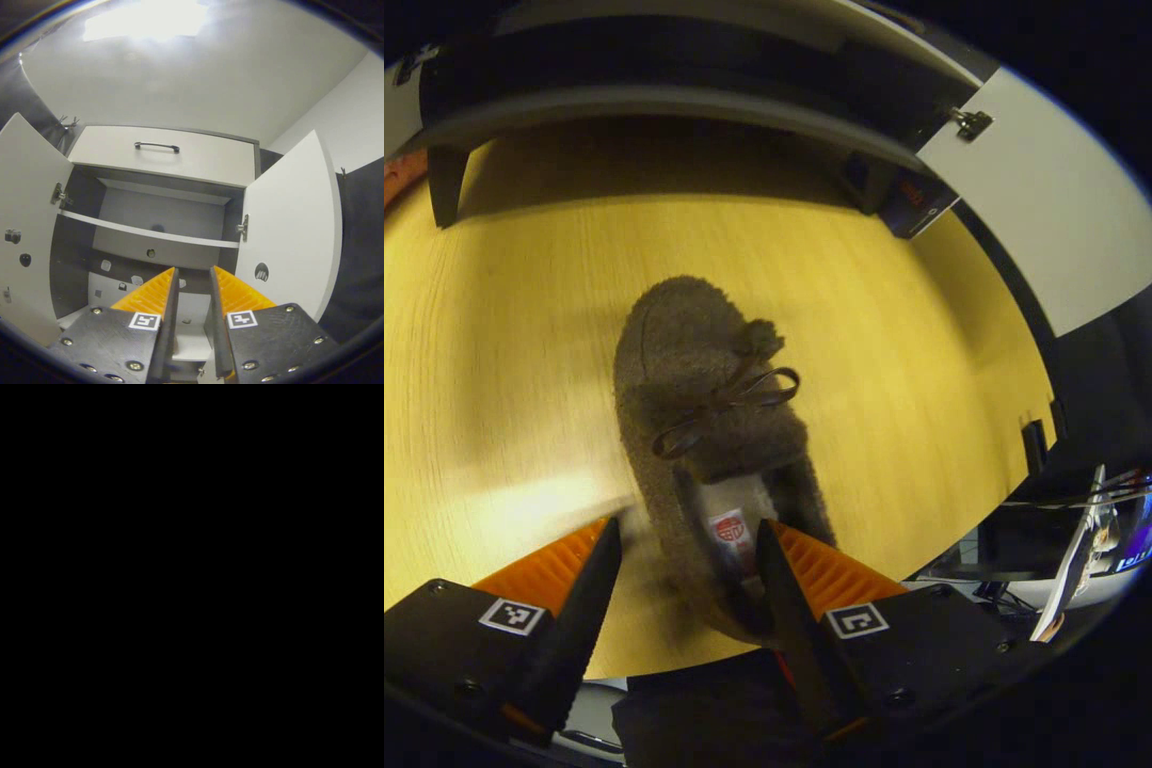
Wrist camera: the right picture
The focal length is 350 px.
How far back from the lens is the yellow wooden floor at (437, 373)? 132 mm
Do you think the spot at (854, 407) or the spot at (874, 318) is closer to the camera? the spot at (854, 407)
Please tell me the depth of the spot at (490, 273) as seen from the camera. 165 mm
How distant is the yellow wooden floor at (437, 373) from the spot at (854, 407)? 292 mm
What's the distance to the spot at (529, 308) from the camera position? 173 mm
